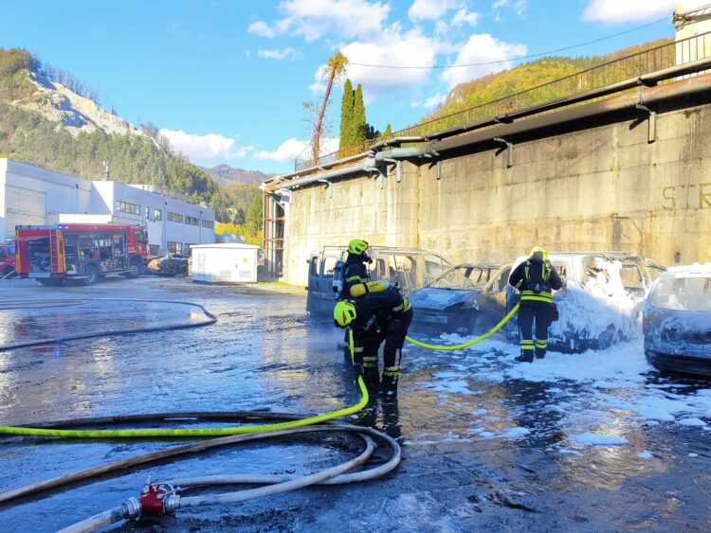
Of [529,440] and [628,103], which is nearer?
[529,440]

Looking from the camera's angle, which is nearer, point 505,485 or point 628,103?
point 505,485

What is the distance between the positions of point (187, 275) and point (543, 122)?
29.6 meters

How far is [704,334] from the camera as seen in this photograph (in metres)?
6.02

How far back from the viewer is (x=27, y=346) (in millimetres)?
9344

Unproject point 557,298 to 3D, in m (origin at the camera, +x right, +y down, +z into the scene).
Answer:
(2.97, 0.47, 8.03)

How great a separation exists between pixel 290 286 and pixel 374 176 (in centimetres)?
919

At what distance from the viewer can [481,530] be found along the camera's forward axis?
9.73 ft

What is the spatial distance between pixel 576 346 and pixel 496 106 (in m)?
12.5

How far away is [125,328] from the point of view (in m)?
11.6

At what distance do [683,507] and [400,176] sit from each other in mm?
17530

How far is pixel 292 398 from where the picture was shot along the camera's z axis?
5926 millimetres

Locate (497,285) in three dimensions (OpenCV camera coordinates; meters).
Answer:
(2.53, 0.34, 9.76)

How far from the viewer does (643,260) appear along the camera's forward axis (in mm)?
9344

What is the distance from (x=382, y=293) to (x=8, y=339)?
26.4 feet

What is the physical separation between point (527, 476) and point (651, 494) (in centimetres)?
74

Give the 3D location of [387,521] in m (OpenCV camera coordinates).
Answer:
(0.18, 1.43, 3.07)

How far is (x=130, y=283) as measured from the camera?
1144 inches

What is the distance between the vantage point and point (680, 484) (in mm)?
3564

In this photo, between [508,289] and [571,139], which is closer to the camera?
[508,289]

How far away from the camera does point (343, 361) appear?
805 cm

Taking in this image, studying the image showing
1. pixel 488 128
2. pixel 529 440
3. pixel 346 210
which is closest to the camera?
pixel 529 440

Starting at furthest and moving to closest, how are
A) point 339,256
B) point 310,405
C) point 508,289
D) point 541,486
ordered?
point 339,256 → point 508,289 → point 310,405 → point 541,486
